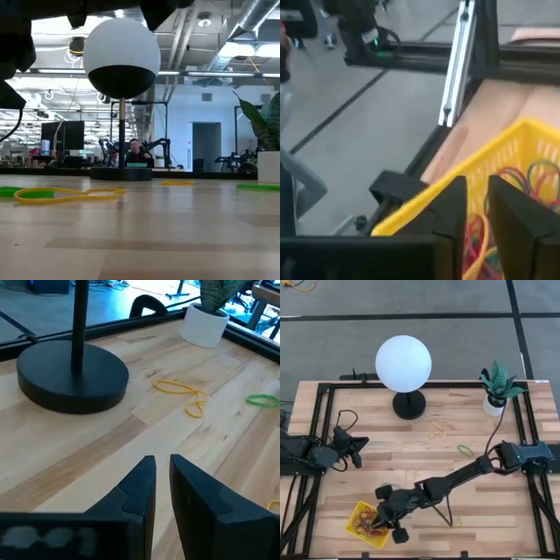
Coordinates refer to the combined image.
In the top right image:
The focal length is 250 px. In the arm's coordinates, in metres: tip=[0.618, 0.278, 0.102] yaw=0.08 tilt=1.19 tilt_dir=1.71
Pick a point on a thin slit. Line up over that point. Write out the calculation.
Thin slit: at (473, 210)
Going straight down, the gripper lands at: (488, 271)
Offset right in the image ≈ -0.006 m
Offset up in the image ≈ 0.046 m
Image right, in the arm's axes = (cos(yaw), sin(yaw)) = (cos(0.08), sin(0.08)) = (0.997, 0.080)
Image up, in the arm's axes = (-sin(yaw), cos(yaw)) = (-0.080, 0.997)
Move = offset right · image right + offset up · image up = -0.006 · (0.997, 0.080) + 0.046 · (-0.080, 0.997) = (-0.010, 0.045) m
New position = tip + move = (0.618, 0.278) + (-0.010, 0.045) = (0.608, 0.323) m
Distance to move = √((-0.010)² + 0.045²) = 0.046 m
Lined up before the move (within 0.02 m)? 0.046 ≥ 0.02, so no
